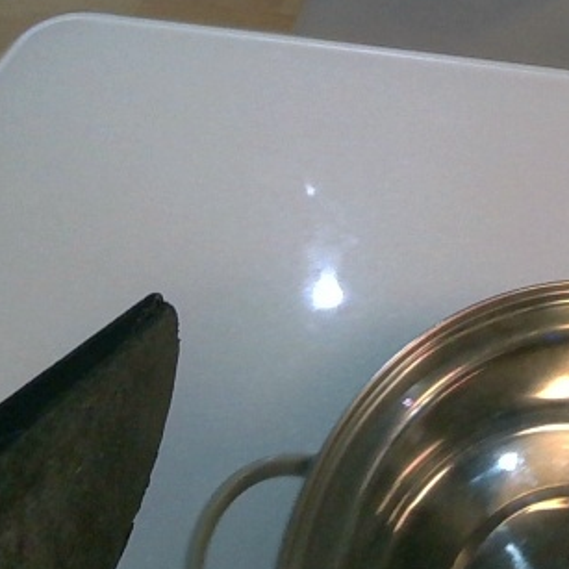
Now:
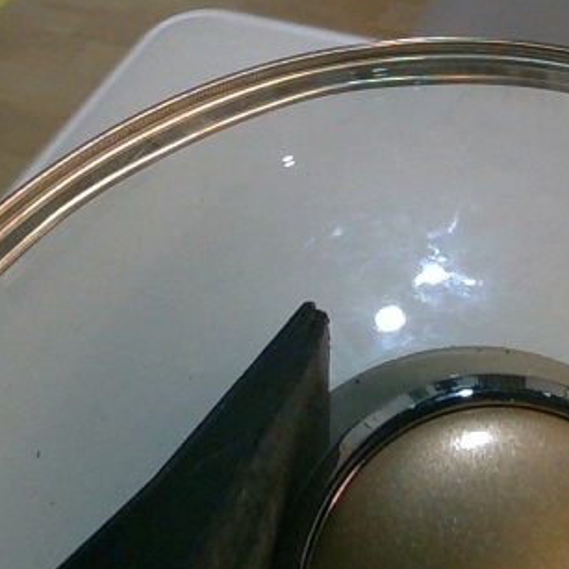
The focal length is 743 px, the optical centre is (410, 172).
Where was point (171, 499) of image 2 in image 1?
on the gripper
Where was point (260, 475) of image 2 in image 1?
on the gripper
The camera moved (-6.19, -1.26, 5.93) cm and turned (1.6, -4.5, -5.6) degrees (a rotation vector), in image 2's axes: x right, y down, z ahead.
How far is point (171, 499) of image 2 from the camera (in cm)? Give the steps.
In image 1: it moves with the camera, so can't triangulate
Depth ≈ 6.5 cm
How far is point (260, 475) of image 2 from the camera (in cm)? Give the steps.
In image 1: it moves with the camera, so can't triangulate
Depth ≈ 6.8 cm
